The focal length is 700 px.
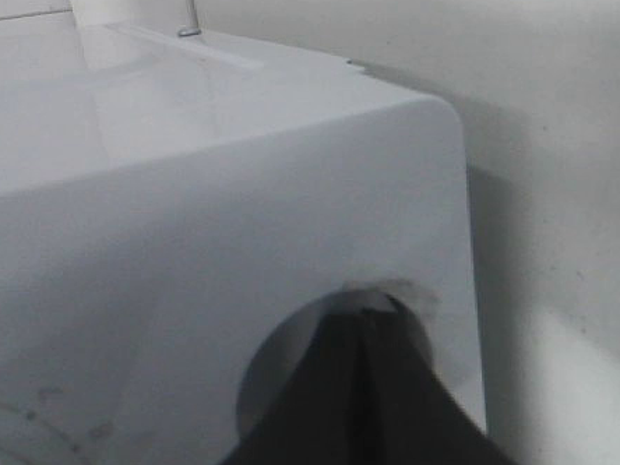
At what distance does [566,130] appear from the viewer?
114 millimetres

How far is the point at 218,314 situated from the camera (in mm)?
104

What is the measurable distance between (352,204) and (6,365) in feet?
0.170

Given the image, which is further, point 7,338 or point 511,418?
point 511,418

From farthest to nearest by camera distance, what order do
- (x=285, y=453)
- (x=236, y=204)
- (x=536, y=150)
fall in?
(x=536, y=150) → (x=236, y=204) → (x=285, y=453)

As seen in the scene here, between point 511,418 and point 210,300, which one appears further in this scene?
point 511,418

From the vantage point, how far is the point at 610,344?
11.8 centimetres

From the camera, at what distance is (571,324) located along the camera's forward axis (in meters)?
0.127

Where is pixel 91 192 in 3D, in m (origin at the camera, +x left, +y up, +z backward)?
(0.028, 0.005, -0.093)

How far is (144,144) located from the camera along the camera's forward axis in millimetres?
103

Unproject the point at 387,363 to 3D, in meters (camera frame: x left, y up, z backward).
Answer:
(-0.011, -0.018, -0.098)

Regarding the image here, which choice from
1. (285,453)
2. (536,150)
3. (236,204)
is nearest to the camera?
(285,453)

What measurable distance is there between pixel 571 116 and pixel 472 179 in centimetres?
3.5

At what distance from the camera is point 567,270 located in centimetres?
12.4

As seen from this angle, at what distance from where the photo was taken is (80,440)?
101mm

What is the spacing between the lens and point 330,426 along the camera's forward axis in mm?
84

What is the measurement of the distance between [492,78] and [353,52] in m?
0.061

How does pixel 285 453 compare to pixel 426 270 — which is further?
pixel 426 270

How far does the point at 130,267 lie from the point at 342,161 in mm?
34

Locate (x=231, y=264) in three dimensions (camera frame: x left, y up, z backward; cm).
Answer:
(1.1, -0.5, -10.3)

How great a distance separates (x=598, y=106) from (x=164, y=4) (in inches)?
12.91

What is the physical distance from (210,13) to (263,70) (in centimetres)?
16.4

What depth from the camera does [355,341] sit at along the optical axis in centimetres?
10.6
